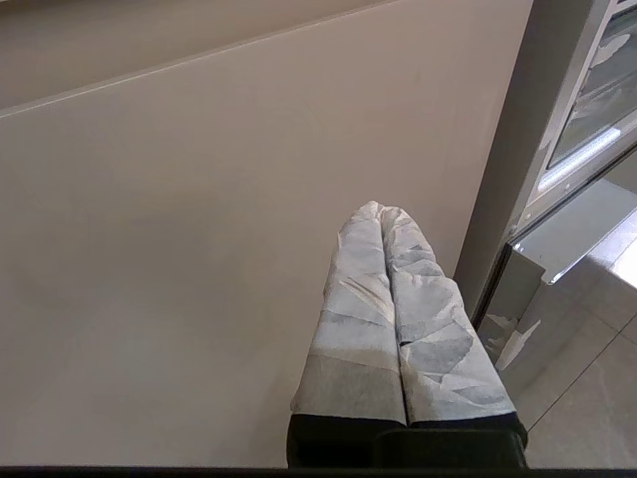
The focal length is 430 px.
Operator: From this vantage point, how far off is the point at (551, 221)?
Robot: 19 inches
Operator: Checking: how far is the beige cabinet panel at (183, 232) from my camera right now?
Robot: 9 inches
Operator: Please estimate how far the beige cabinet panel at (183, 232) lies from the point at (517, 202).
Robot: 13 inches
Operator: Pick the nearer of the point at (625, 382) and the point at (190, 317).
Robot: The point at (190, 317)
Operator: I need to know if the point at (81, 159) is closer than 10 inches to the camera. True or false?
Robot: True
Operator: Would you say the point at (311, 217) is behind the point at (73, 50), depth-wise, from the camera's view? True or false?
Robot: True
Operator: Tell me the distance between the camera and the point at (517, 202).
Robot: 16 inches
Operator: How long would a straight line from the point at (551, 221) to the point at (81, 159) be?
Robot: 18 inches
